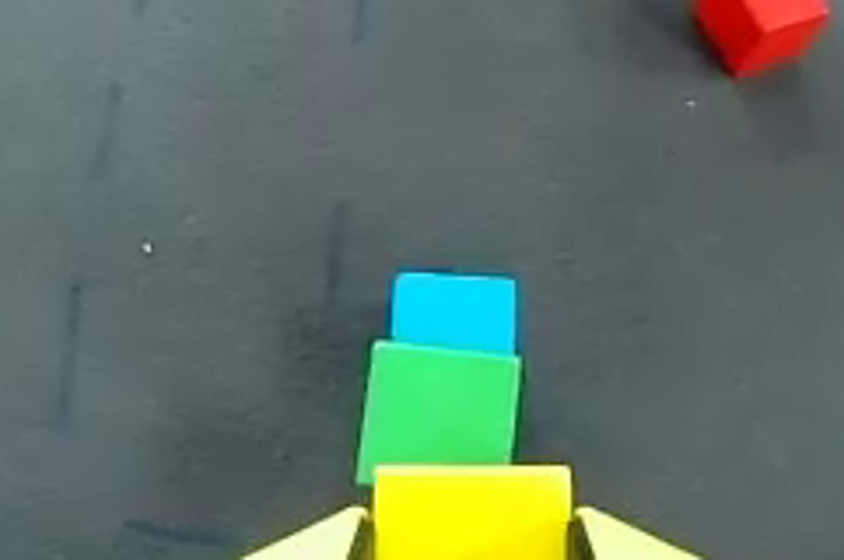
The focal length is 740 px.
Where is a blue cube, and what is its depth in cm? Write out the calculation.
Position in the image: (471, 313)
Edge pixels: (395, 307), (517, 317)
Span in pixels = sqrt((517 - 395)**2 + (317 - 307)**2) = 122 px
Physical span ~ 3.0 cm
Depth = focal length * physical span / span in pixels = 740 * 3.0 / 122 = 18.2 cm
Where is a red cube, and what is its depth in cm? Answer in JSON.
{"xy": [765, 12], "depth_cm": 21.2}
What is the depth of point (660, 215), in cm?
22.3
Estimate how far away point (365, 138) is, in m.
0.228
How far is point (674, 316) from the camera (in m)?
0.213
